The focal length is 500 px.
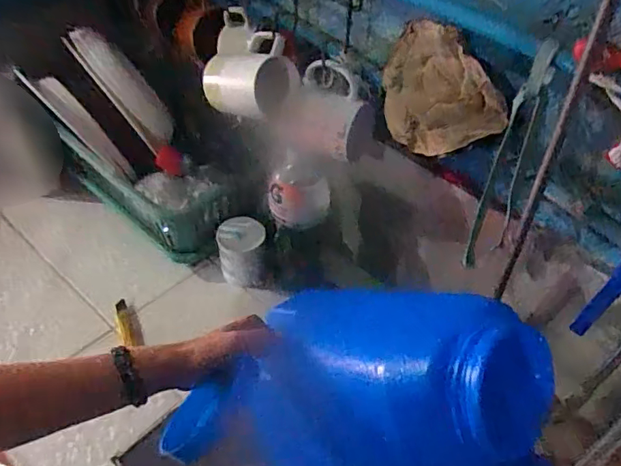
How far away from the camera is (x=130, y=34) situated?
2.938 feet

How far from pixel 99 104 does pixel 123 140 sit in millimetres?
62

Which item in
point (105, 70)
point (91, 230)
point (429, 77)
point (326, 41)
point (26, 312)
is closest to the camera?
point (429, 77)

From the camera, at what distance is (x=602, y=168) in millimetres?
514

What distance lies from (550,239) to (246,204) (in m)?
0.49

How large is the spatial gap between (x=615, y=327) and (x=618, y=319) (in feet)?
0.04

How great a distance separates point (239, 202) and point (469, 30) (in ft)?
1.55

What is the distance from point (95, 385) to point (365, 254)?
1.515 ft

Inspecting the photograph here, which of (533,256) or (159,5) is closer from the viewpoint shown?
(533,256)

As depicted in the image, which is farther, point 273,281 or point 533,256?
point 273,281

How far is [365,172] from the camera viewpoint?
710 mm

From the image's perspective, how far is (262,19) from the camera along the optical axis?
2.445 feet

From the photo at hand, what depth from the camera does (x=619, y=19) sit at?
439mm

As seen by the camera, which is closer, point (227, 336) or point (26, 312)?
point (227, 336)

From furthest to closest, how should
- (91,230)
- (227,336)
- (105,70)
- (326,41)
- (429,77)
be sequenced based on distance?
(91,230) > (105,70) > (326,41) > (429,77) > (227,336)

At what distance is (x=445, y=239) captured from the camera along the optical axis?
73.6cm

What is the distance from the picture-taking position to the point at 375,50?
0.65 m

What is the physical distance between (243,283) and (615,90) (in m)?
0.64

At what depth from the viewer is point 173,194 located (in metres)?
0.87

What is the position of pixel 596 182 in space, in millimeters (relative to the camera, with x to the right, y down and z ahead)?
(314, -55, 524)

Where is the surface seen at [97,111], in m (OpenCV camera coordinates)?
(-0.328, -0.187, 0.824)

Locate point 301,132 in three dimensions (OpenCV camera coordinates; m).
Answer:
(-0.009, -0.122, 0.622)

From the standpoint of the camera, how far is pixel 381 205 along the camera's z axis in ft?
2.46
